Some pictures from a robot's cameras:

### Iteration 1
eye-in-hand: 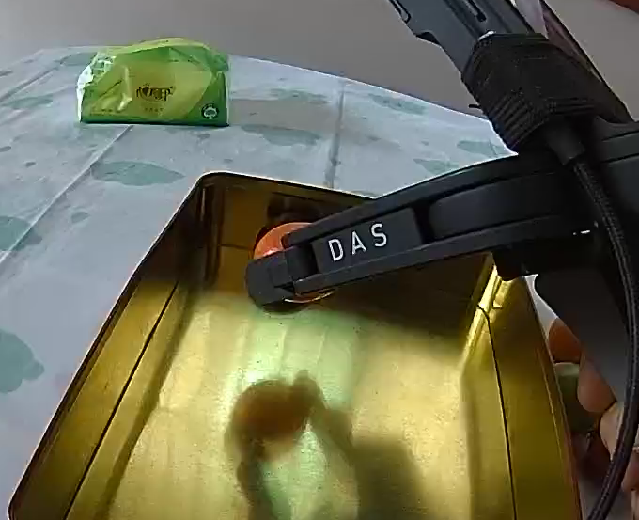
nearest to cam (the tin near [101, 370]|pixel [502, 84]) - Pixel [502, 84]

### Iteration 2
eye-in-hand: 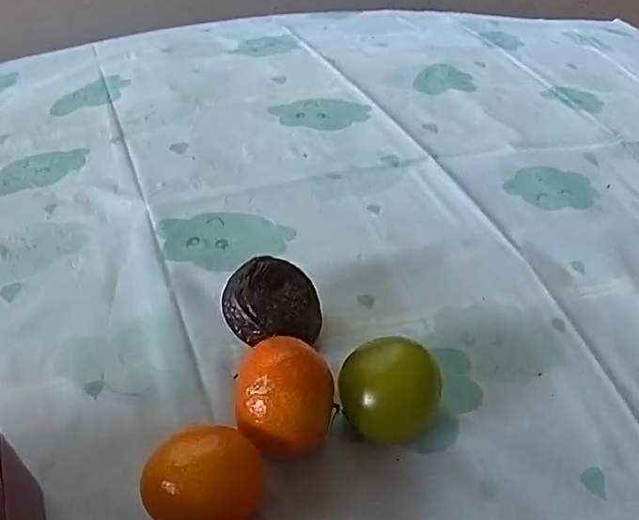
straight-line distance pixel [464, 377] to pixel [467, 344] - 2 cm

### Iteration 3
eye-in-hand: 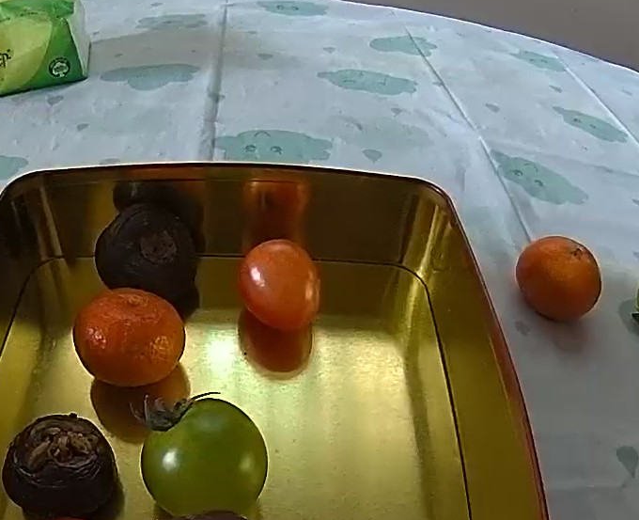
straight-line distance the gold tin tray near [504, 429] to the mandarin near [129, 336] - 12 cm

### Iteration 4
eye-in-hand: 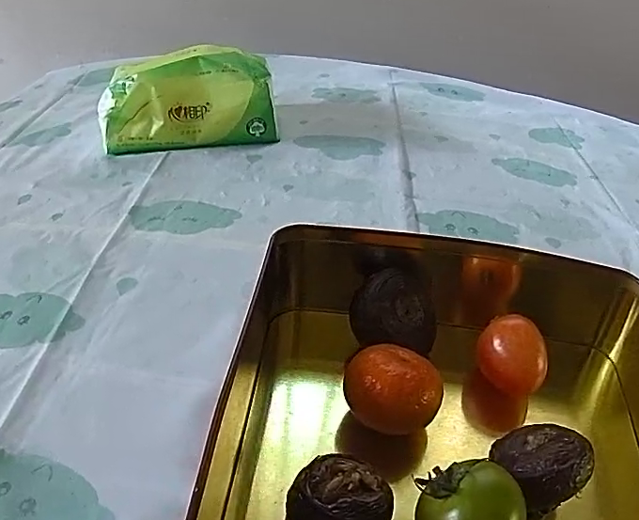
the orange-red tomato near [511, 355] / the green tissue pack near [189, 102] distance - 31 cm
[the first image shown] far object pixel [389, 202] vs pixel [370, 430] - Pixel [370, 430]
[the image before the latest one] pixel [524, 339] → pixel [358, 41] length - 34 cm
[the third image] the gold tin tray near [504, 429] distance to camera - 16 cm
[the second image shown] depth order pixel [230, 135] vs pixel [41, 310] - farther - Pixel [230, 135]
